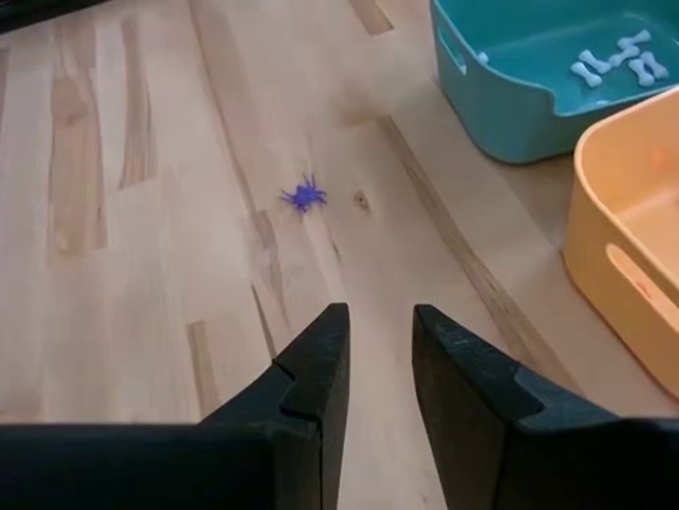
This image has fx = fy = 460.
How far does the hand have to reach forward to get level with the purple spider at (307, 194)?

About 8.3 in.

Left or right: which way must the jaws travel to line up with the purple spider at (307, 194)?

Left.

